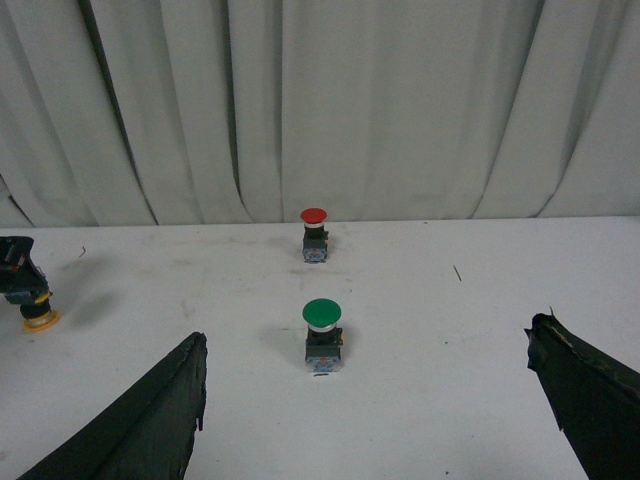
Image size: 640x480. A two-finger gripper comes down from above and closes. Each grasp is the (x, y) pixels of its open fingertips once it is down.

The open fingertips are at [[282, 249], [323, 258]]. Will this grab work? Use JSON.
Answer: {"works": false, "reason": "misses"}

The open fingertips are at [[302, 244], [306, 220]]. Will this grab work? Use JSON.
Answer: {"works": true}

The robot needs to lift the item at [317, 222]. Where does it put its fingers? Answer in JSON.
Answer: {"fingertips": [[289, 230], [340, 231]]}

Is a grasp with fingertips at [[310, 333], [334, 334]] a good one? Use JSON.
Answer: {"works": false, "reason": "too_narrow"}

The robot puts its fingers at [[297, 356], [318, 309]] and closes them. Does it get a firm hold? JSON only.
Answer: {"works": true}

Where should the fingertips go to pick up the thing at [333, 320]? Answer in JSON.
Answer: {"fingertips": [[294, 330], [351, 337]]}

